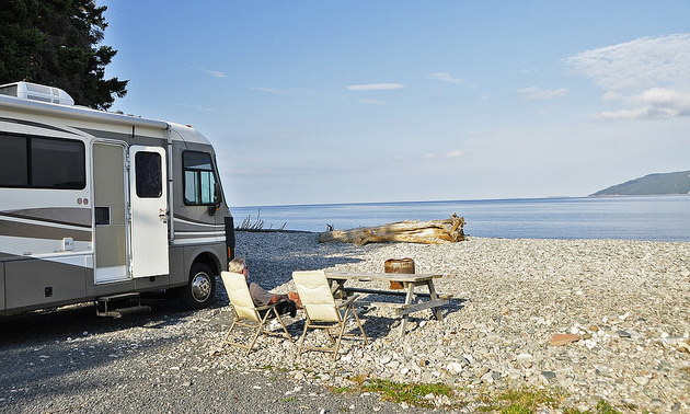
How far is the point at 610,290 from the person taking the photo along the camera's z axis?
10938 millimetres

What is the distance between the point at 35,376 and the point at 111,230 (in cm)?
277

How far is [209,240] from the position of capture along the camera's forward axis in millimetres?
10258

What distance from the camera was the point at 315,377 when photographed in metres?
6.21

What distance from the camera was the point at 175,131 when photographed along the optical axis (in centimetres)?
970

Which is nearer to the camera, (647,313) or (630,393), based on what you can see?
(630,393)

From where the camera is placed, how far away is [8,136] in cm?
736

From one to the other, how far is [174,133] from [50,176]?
2281 millimetres

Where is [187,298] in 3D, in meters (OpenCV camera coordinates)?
(-2.55, 1.48, 9.91)

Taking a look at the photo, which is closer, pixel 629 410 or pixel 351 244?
pixel 629 410

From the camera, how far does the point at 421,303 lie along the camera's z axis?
825 cm

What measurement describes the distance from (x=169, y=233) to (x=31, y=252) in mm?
2224

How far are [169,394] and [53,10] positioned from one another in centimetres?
1401

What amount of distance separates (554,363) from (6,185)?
21.5ft

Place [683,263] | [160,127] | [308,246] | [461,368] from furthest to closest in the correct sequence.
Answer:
[308,246]
[683,263]
[160,127]
[461,368]

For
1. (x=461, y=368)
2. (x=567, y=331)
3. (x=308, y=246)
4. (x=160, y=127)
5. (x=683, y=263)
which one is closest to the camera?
(x=461, y=368)

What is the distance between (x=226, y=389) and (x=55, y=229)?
3.55 m

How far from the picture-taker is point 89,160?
8273 millimetres

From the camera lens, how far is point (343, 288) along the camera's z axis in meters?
9.56

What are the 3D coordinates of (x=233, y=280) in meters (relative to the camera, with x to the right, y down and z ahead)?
(-1.38, 0.92, 7.59)

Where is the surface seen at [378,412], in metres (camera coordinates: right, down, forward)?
(0.28, 1.71, 5.09)

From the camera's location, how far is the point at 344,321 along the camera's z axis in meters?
7.18

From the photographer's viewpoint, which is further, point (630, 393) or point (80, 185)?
point (80, 185)
